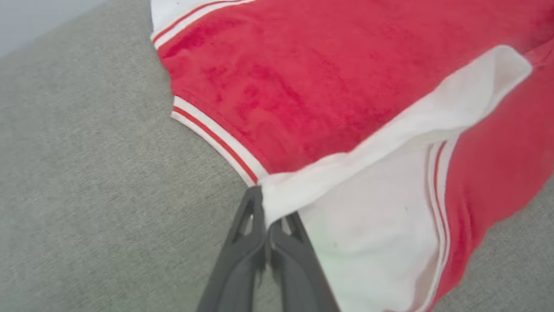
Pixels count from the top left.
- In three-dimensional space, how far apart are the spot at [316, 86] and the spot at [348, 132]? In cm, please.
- approximately 4.1cm
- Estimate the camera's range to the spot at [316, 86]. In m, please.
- approximately 0.217m
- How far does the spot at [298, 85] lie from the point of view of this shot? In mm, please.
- approximately 218mm
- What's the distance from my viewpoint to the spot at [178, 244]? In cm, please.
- approximately 19.7cm
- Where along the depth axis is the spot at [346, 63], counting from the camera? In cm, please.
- approximately 22.3cm
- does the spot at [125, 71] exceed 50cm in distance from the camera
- nope
